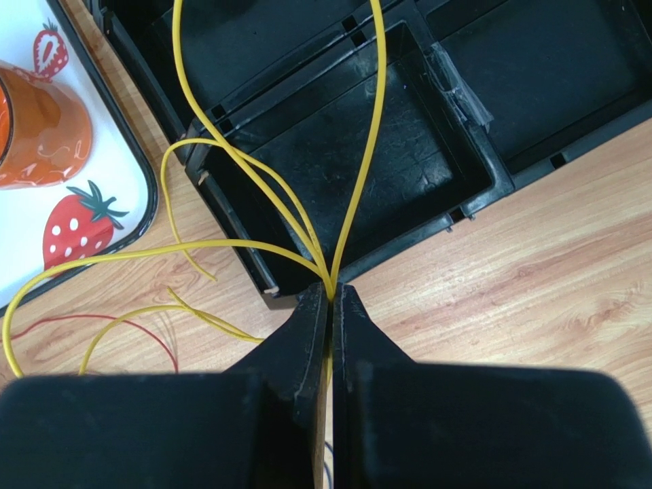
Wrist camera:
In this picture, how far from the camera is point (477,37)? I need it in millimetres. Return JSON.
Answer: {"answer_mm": 308}
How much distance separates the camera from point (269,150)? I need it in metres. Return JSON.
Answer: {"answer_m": 0.328}
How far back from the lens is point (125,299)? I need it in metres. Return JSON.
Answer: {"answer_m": 0.364}
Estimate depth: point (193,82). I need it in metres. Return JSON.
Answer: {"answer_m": 0.328}
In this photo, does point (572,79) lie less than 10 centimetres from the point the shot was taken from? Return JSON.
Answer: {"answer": false}
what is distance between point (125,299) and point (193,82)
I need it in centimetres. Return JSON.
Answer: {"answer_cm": 18.3}
